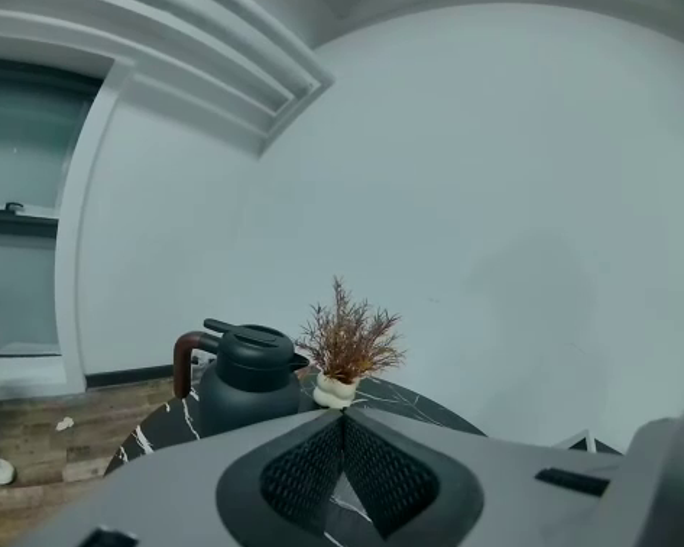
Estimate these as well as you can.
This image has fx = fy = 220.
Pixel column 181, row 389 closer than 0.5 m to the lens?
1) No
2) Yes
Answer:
2
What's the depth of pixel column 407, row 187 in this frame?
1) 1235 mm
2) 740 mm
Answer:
2
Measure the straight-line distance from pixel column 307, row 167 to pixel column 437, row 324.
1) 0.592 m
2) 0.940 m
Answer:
2
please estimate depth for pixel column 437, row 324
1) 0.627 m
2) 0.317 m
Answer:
1
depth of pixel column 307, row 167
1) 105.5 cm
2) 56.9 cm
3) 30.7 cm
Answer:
1
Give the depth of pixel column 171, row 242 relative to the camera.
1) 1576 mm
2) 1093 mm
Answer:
2
